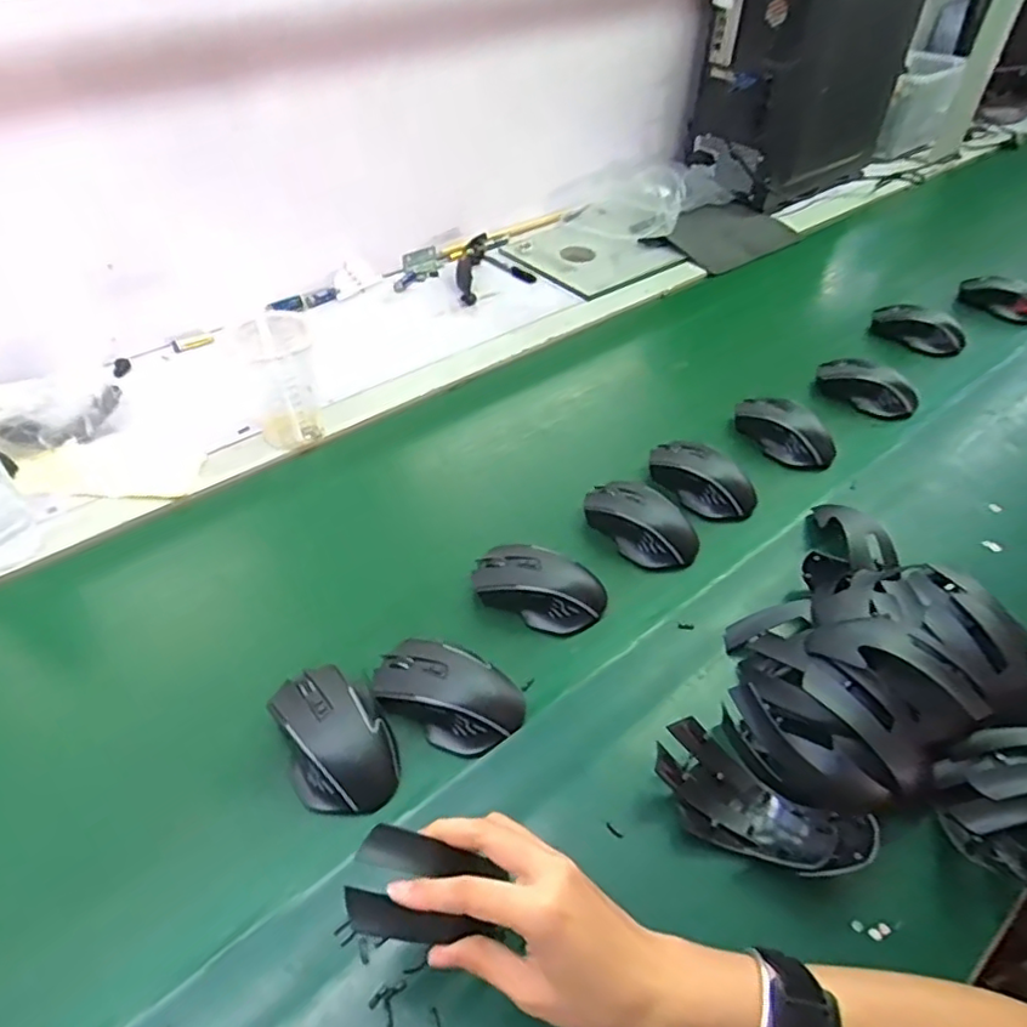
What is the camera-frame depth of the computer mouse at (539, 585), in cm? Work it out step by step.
Opposite edges: (479, 558), (601, 619)
Physical span across the view ≈ 12.0 cm
Span in pixels = √((601 - 479)² + (619 - 558)²) = 136 px
Focal length ≈ 700 px
Distance = focal length × physical span / span in pixels = 700 × 12.0 / 136 = 61.8 cm
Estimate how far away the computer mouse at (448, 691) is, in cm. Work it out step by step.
Opposite edges: (391, 651), (506, 738)
Physical span across the view ≈ 11.2 cm
Span in pixels = √((506 - 391)² + (738 - 651)²) = 144 px
Distance = focal length × physical span / span in pixels = 700 × 11.2 / 144 = 54.4 cm
